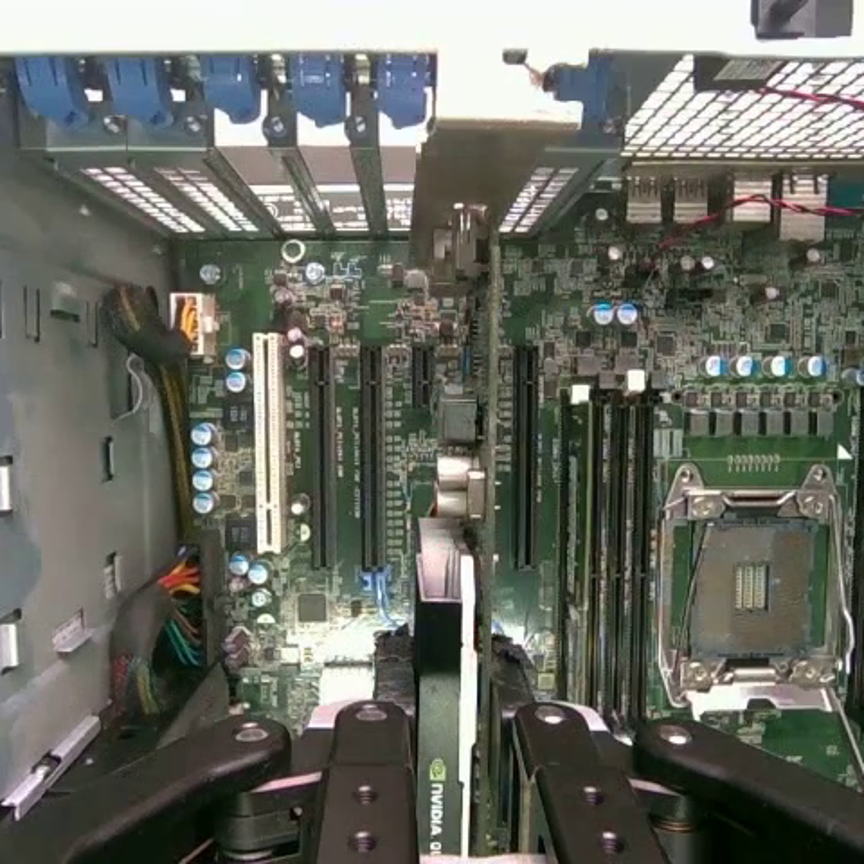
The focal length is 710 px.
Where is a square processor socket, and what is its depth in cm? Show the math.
Location: (753, 567)
Edge pixels: (753, 522), (753, 657)
Span in pixels = 657 - 522 = 135 px
Physical span ≈ 5.7 cm
Depth = focal length * physical span / span in pixels = 710 * 5.7 / 135 = 30.0 cm
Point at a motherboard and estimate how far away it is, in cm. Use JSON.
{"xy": [713, 418], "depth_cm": 28.4}
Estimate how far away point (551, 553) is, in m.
0.291
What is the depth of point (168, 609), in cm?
24.1
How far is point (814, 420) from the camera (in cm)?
28.5
